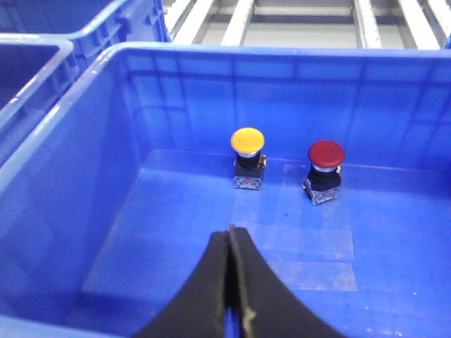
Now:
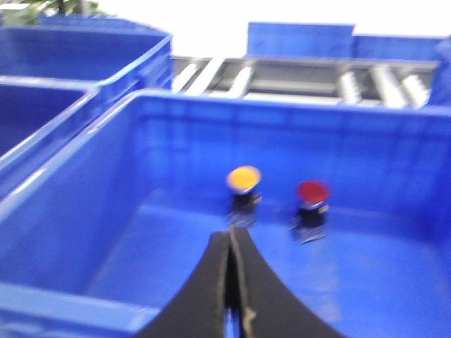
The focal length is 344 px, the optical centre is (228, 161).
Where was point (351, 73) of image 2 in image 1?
out of view
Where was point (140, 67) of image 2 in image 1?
[122, 8]
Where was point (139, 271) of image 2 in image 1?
[142, 245]
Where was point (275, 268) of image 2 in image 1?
[286, 235]
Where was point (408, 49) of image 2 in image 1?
out of view
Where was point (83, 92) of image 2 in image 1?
[57, 47]
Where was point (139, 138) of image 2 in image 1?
[128, 98]
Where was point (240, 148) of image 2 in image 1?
[243, 103]
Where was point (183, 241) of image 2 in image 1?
[187, 208]
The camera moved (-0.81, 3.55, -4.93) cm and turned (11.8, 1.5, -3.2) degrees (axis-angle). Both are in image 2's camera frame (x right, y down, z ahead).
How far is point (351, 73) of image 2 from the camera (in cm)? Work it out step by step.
In image 1: out of view, so can't triangulate
Estimated depth ~ 90.7 cm
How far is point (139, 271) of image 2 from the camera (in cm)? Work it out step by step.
In image 1: (142, 245)
Lens distortion: small
Corrected for the turn = (142, 245) rotated by (-11.8, -1.5, 3.2) degrees = (118, 320)
Disparity in y = 320 - 271 = 49 px
Pixels from centre = 320 - 161 = 159 px
Depth = (focal length * move down - pixels from centre * move ahead) / disparity = (344 * 3.55 - 159 * (-4.93)) / 49 = (1221.2 - (-783.87)) / 49 = 2005.07 / 49 = 40.9 cm
